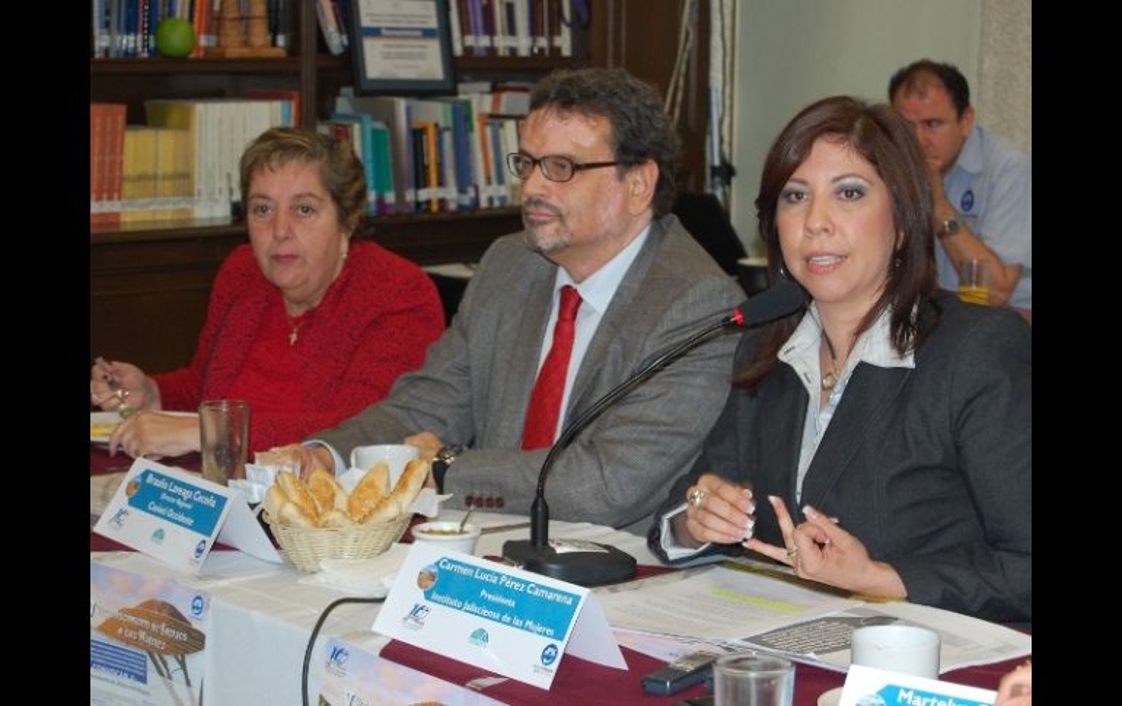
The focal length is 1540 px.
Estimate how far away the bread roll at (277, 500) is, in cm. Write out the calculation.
Opposite edges: (280, 488), (267, 519)
Actual span ≈ 4.5 cm
Span in the image = √((280 − 267)² + (519 − 488)²) = 34 px
Distance = focal length × actual span / span in the image = 1540 × 4.5 / 34 = 203.8 cm
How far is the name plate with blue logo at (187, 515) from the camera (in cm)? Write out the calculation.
Opposite edges: (104, 503), (282, 562)
Actual span ≈ 26.0 cm
Span in the image = √((282 − 104)² + (562 − 503)²) = 188 px
Distance = focal length × actual span / span in the image = 1540 × 26.0 / 188 = 213.0 cm
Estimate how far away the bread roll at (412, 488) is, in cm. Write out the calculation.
Opposite edges: (428, 462), (398, 511)
Actual span ≈ 7.9 cm
Span in the image = √((428 − 398)² + (511 − 462)²) = 57 px
Distance = focal length × actual span / span in the image = 1540 × 7.9 / 57 = 213.4 cm
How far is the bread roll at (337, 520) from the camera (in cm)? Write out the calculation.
Opposite edges: (320, 525), (354, 525)
Actual span ≈ 4.5 cm
Span in the image = 354 − 320 = 34 px
Distance = focal length × actual span / span in the image = 1540 × 4.5 / 34 = 203.8 cm
